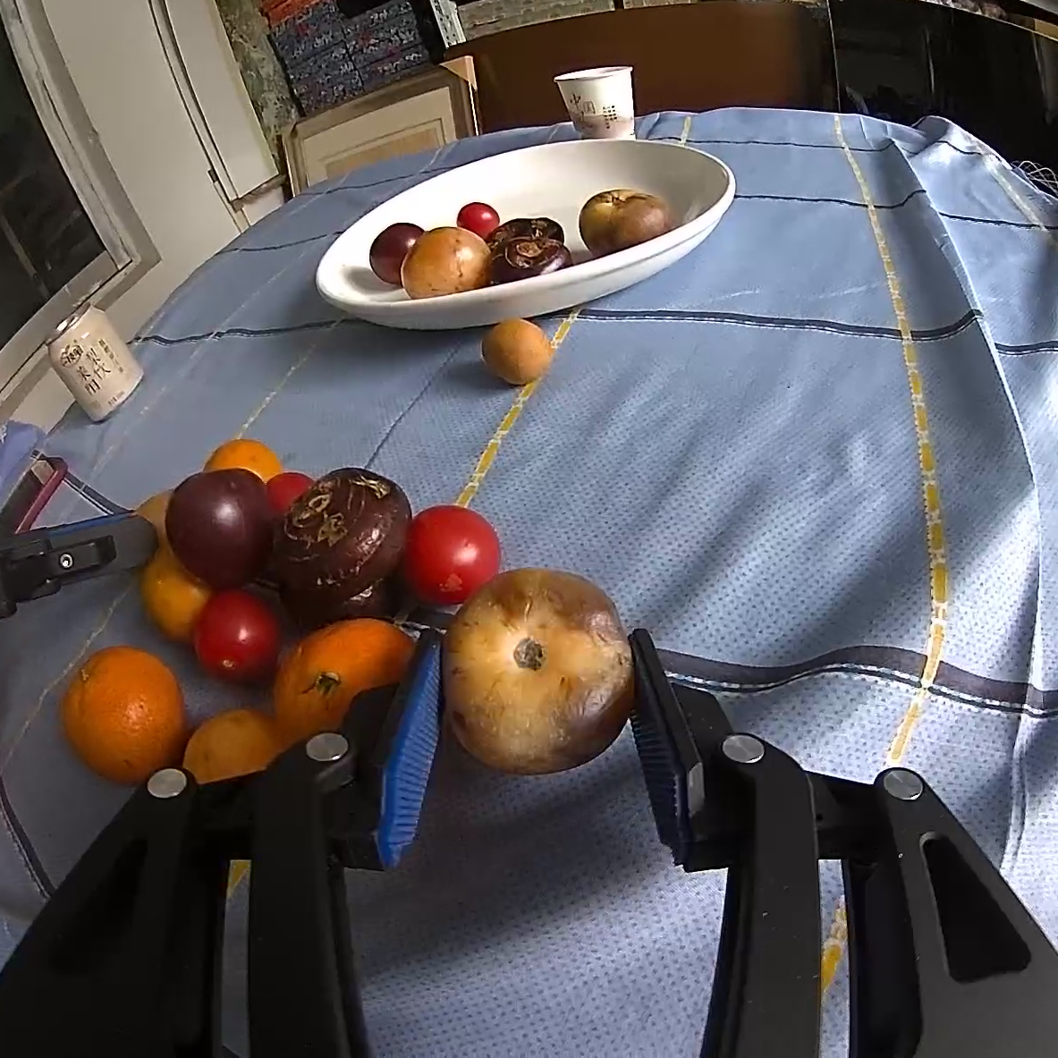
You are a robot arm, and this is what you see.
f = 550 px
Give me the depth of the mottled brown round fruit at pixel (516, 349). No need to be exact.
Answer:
Approximately 21 centimetres.
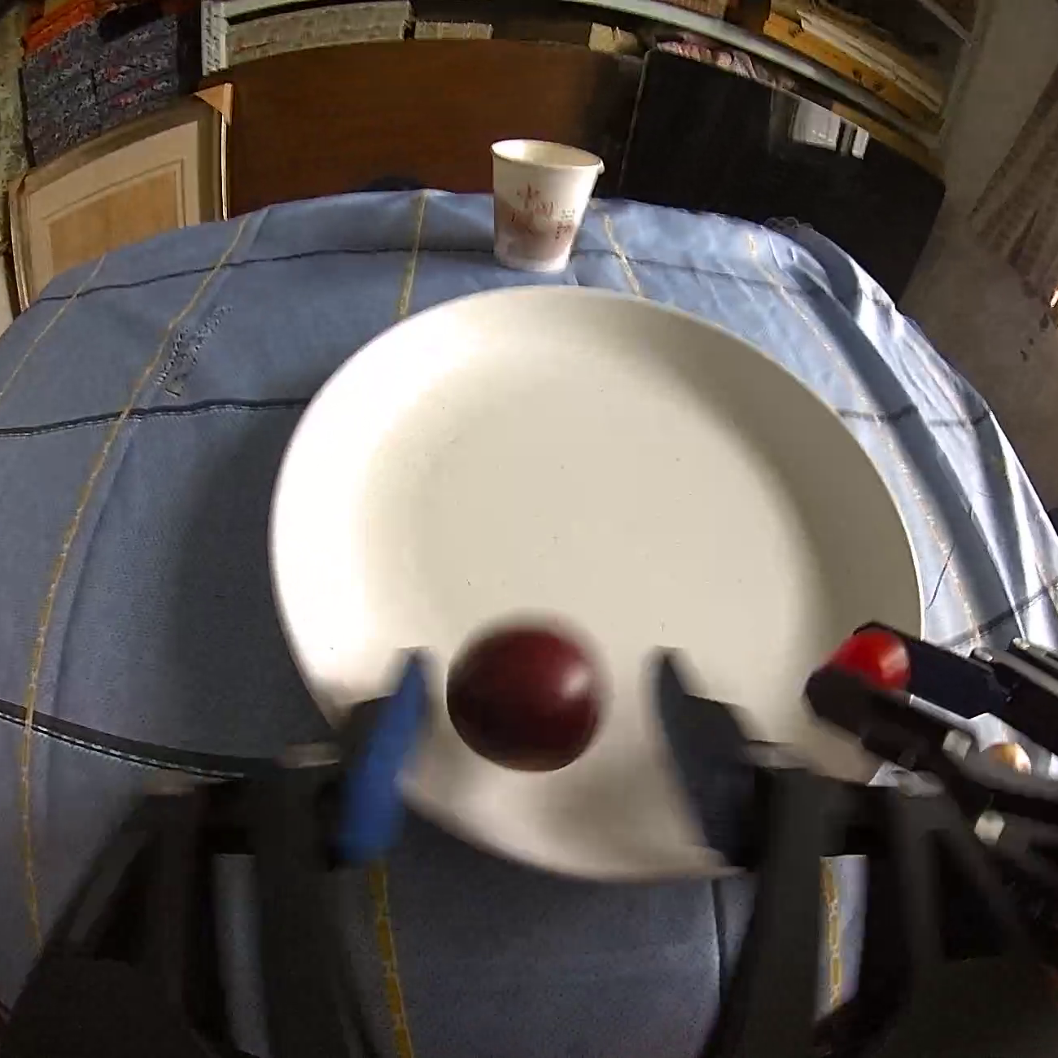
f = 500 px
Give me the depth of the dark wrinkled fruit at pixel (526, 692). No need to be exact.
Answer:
Approximately 10 centimetres.
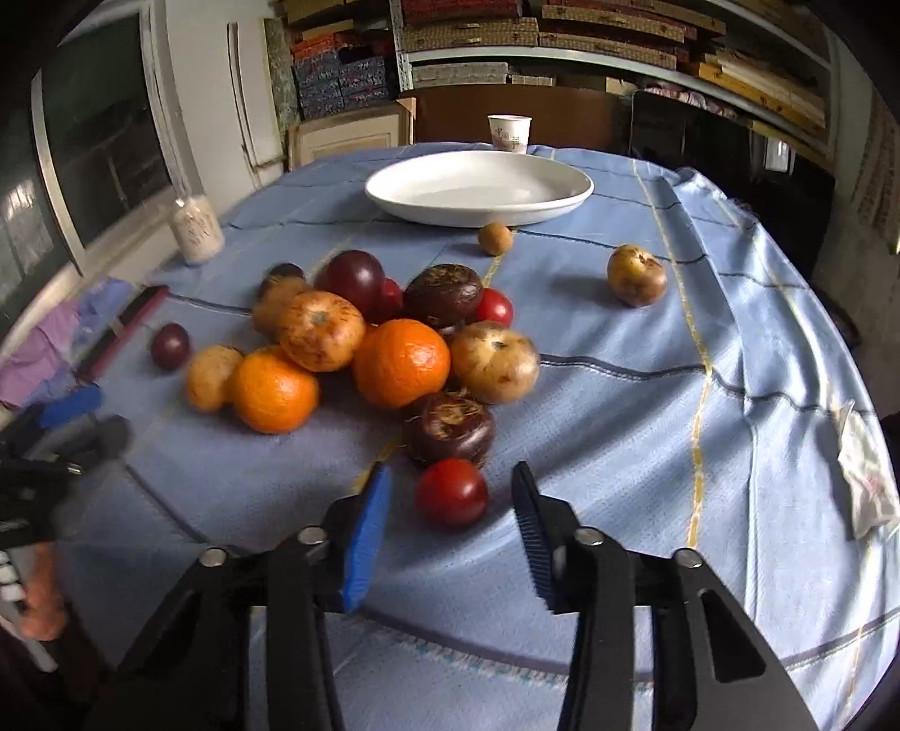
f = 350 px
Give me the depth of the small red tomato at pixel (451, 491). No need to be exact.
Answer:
Approximately 12 centimetres.
